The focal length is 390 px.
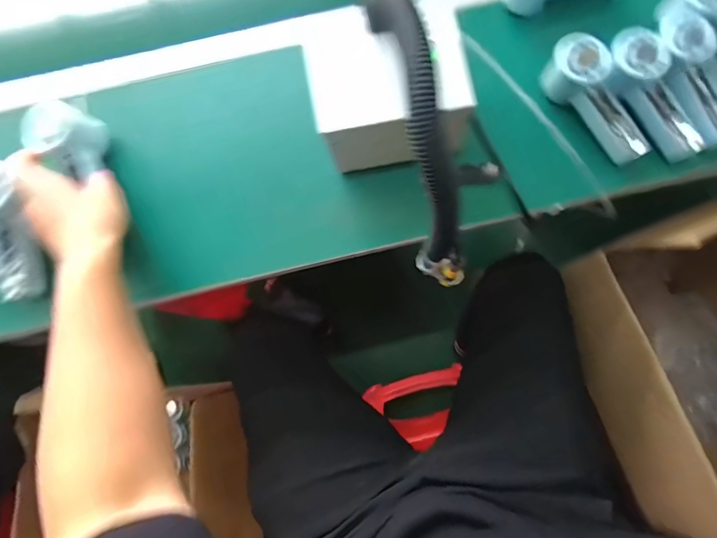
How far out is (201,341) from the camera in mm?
1223

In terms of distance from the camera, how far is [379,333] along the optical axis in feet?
4.620

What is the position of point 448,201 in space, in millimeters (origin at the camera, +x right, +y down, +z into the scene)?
(80, -60, 336)

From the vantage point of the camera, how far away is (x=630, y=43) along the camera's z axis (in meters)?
0.416

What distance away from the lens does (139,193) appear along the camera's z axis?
1.860 ft

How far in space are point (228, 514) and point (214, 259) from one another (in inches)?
21.20

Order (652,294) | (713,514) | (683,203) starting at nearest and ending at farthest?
(713,514) → (683,203) → (652,294)

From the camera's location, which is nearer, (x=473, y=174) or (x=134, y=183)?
(x=473, y=174)

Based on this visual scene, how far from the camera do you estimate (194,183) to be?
59.3 centimetres

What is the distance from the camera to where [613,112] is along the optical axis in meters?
0.426

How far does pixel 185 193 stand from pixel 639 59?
61.4 centimetres

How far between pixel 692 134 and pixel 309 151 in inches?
19.72

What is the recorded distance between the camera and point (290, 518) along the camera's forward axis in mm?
610

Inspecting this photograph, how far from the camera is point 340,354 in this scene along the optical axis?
142.8cm

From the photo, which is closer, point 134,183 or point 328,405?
point 134,183

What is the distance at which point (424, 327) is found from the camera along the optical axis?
136.2cm

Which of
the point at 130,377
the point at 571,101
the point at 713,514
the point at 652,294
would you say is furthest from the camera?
the point at 652,294

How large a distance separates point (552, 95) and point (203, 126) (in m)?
0.485

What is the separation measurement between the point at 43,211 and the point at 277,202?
0.916 feet

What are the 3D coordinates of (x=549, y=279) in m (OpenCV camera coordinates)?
(0.348, 0.018, 0.680)

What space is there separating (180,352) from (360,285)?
588mm

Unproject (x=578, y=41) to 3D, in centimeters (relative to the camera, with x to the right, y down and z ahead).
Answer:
(25.5, -26.3, 42.2)

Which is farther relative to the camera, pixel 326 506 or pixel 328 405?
pixel 328 405
